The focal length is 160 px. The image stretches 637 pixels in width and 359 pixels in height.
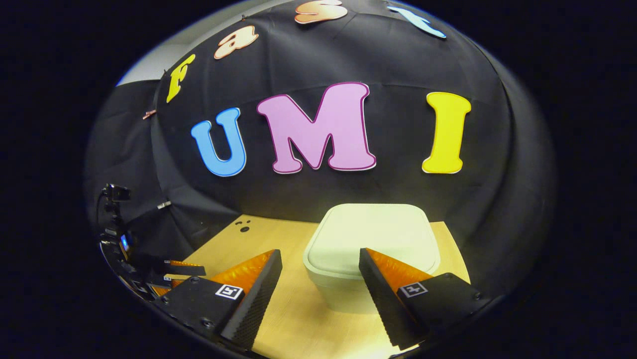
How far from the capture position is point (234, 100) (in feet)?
1.453

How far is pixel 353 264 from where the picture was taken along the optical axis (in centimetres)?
18.4

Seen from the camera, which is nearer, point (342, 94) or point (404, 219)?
point (404, 219)

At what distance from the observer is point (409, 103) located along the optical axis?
327mm

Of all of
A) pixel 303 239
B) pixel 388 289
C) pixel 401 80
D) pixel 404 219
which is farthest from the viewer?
pixel 303 239

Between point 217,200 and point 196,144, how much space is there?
0.395 meters

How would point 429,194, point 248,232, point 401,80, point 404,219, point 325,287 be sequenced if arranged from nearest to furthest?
point 325,287 → point 404,219 → point 401,80 → point 429,194 → point 248,232

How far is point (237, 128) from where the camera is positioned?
49.7cm

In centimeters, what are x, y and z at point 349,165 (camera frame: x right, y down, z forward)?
(9.6, -6.8, 47.8)

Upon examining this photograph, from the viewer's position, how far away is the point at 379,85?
1.067ft

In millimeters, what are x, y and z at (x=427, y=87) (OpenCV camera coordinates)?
(303, -307, 278)

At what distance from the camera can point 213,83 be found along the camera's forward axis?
40.2cm

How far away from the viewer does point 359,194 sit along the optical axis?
1.780 ft

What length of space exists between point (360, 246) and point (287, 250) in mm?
462

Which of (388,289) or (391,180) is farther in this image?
(391,180)

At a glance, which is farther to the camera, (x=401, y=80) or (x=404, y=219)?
(x=401, y=80)

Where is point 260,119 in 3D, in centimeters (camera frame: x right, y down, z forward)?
(-19.3, -24.9, 46.6)

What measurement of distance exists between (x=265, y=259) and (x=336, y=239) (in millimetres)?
148

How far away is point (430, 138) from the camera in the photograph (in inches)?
14.20

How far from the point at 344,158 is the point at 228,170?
18.93 inches

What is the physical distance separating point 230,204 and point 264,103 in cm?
64.7

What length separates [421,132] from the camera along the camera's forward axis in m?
0.360

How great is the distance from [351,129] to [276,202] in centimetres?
46.8
